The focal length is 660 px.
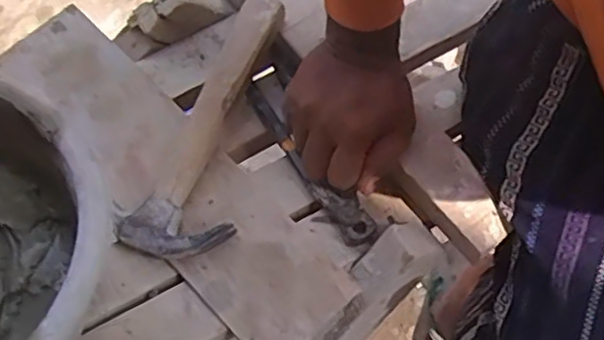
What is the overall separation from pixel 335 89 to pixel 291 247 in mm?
137

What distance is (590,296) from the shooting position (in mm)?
514

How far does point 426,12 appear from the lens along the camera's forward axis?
685mm

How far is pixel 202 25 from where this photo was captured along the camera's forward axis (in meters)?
0.666

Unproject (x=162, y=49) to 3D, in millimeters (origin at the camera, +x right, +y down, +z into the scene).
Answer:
(-137, -119, 658)

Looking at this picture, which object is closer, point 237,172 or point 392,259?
point 392,259

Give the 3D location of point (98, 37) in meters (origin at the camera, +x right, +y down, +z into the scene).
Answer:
(-0.199, -0.131, 0.659)

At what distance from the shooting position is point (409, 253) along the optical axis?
1.773 ft

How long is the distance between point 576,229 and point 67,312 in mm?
369

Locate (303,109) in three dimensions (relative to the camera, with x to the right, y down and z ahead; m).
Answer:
(0.002, -0.050, 0.551)

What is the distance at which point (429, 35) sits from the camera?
0.672 meters

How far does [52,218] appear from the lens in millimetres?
517

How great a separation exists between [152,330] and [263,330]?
91mm

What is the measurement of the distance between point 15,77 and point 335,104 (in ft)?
1.014

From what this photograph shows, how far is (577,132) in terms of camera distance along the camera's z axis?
19.74 inches

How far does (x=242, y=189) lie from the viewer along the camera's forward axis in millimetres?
596

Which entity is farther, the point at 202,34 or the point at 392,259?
the point at 202,34

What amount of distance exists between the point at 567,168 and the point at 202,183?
302 millimetres

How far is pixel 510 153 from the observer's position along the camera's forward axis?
527mm

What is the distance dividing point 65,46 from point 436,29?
14.44 inches
